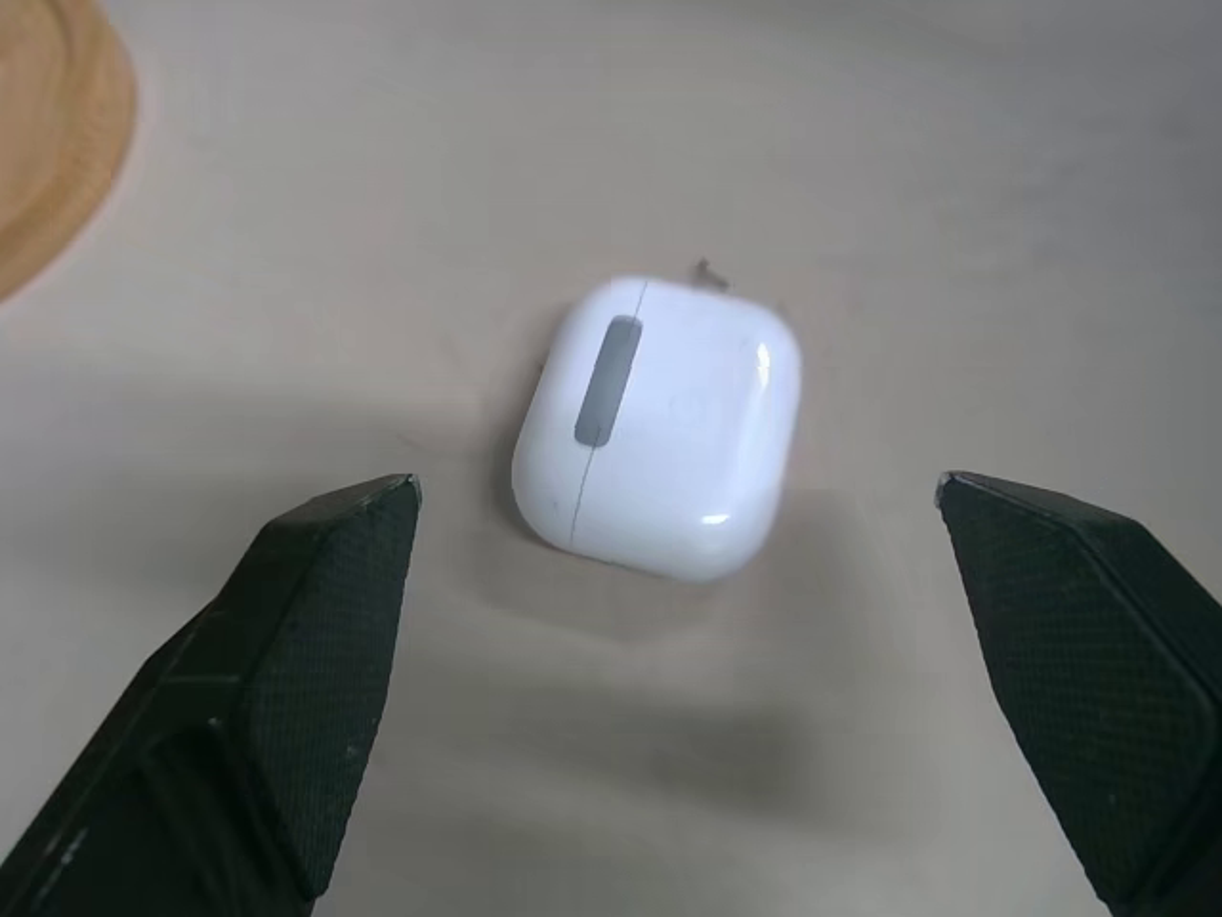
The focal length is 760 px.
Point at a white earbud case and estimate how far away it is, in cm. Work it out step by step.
Location: (659, 426)
Opposite edges: (623, 567), (694, 285)
Span in pixels = sqrt((694 - 623)**2 + (567 - 285)**2) = 291 px
Physical span ~ 5.1 cm
Distance from the camera = focal length * physical span / span in pixels = 760 * 5.1 / 291 = 13.3 cm
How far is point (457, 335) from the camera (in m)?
0.152
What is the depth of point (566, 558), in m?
0.129
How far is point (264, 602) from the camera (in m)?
0.066
